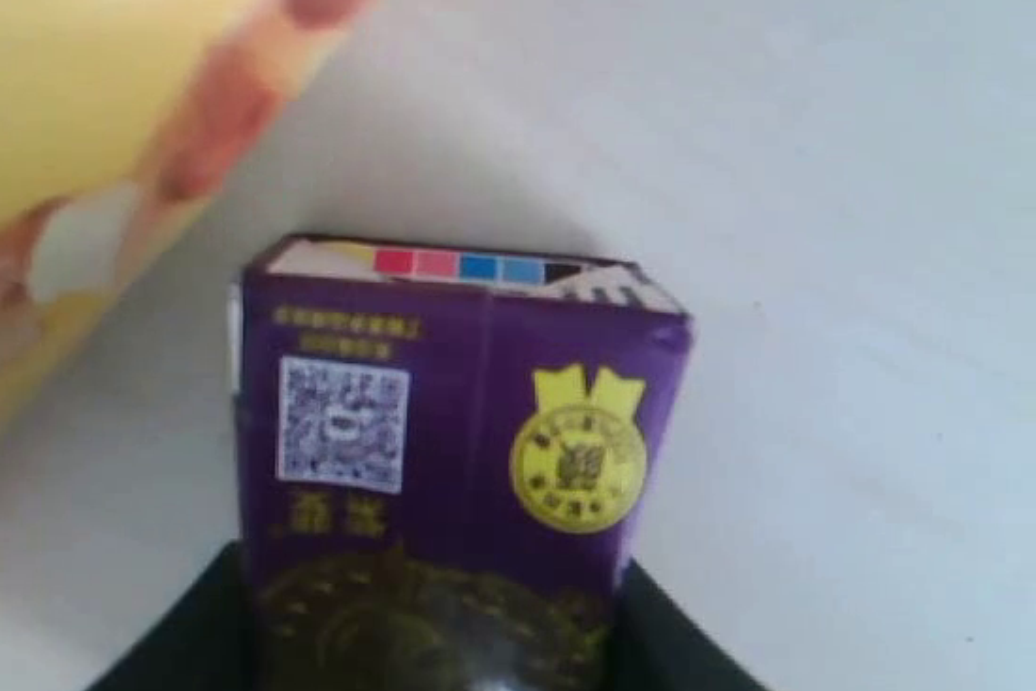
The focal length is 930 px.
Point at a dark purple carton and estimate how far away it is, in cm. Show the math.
Pixel: (454, 498)
Edges: (243, 545), (626, 545)
Size in the image = 626 - 243 = 383 px
Physical size ≈ 3.7 cm
Distance from the camera = focal length × physical size / size in the image = 930 × 3.7 / 383 = 9.0 cm
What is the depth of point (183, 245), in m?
0.124
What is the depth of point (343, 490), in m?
0.087
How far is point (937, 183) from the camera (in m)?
0.121
